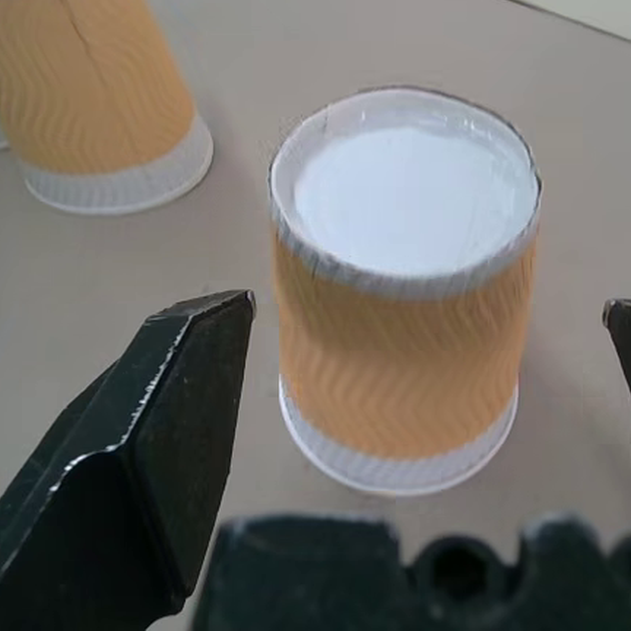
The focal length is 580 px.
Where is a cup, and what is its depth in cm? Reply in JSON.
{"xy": [406, 192], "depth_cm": 11.3}
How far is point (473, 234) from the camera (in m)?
0.11
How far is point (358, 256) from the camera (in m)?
0.10
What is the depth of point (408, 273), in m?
0.10
